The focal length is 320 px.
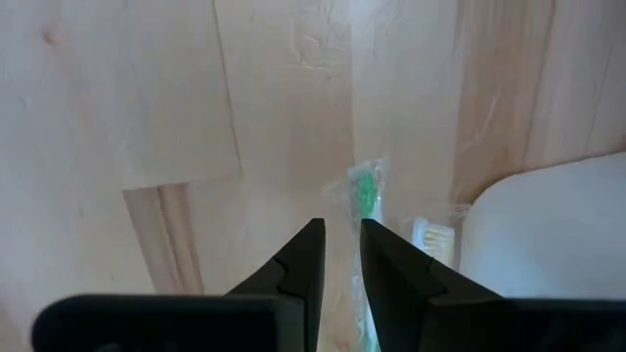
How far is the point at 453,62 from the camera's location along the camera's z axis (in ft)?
0.393

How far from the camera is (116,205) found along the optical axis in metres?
0.117

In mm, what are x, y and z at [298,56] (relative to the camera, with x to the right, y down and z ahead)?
(-5, -42, 110)

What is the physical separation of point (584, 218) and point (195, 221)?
0.146 m

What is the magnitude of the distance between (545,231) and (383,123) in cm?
7.2

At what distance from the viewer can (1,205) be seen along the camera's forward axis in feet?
0.361

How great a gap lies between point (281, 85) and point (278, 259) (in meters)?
0.065

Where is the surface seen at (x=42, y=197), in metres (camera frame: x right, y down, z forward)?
(-0.096, 0.007, 0.111)

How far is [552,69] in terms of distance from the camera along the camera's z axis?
0.128m

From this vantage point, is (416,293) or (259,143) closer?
(416,293)

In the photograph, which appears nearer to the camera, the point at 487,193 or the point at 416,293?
the point at 416,293

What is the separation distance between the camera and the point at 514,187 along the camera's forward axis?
136mm

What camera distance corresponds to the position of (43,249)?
11.8 cm

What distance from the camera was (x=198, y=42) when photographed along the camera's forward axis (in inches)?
4.05

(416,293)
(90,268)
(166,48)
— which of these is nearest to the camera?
(416,293)

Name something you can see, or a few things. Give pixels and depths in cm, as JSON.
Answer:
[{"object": "green toothbrush", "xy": [365, 192], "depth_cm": 13.3}]

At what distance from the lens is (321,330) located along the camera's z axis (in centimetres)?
15.7

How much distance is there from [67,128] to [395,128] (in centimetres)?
11.7
